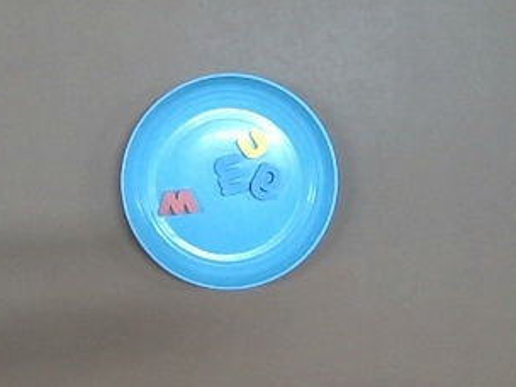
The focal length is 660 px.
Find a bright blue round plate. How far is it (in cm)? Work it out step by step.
Pixel: (229, 167)
Edge pixels: (153, 258), (305, 105)
Size in the image = √((305 − 153)² + (258 − 105)²) = 216 px
Physical size ≈ 19.7 cm
Distance from the camera = focal length × physical size ÷ size in the image = 660 × 19.7 ÷ 216 = 60.2 cm
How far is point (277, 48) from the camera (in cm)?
60.9
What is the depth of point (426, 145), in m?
0.618
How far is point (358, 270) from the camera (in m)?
0.631
